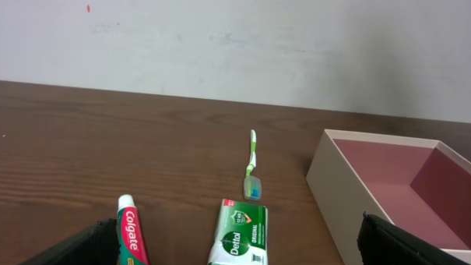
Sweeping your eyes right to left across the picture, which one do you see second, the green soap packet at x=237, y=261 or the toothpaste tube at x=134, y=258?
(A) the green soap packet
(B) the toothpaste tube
B
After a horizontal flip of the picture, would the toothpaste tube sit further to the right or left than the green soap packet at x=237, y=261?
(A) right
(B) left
A
